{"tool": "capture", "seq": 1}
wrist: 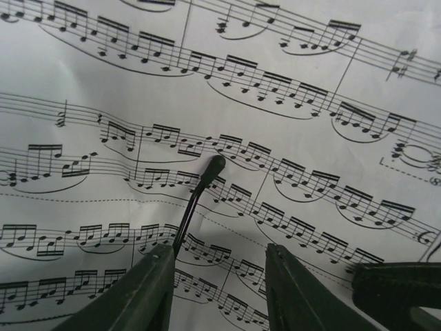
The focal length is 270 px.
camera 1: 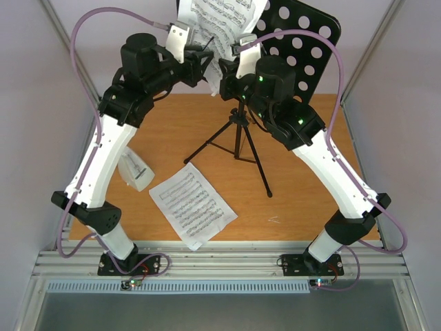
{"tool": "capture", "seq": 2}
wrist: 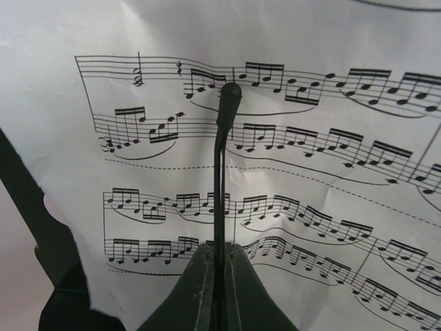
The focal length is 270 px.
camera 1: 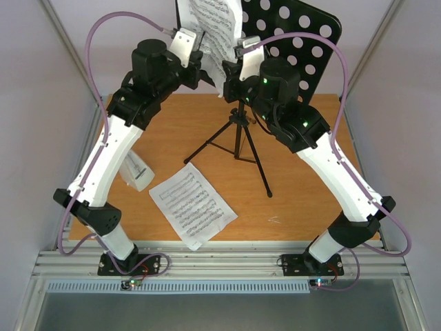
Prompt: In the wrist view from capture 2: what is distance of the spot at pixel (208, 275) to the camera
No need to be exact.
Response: Approx. 7 centimetres.

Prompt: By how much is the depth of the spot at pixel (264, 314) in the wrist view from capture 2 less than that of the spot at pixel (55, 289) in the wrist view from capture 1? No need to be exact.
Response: 4 centimetres.

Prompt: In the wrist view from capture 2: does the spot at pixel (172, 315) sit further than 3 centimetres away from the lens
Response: Yes.

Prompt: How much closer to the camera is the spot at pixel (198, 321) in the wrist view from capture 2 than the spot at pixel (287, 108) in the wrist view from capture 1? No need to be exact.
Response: 3 centimetres.

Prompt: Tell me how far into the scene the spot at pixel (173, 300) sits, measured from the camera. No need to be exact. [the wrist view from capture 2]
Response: Approx. 6 centimetres.

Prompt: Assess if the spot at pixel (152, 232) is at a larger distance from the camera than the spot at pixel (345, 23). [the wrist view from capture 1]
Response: Yes.

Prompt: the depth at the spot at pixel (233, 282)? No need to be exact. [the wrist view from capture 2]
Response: Approx. 7 centimetres.

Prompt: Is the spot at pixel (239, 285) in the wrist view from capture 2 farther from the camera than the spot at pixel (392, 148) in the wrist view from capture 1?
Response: No.

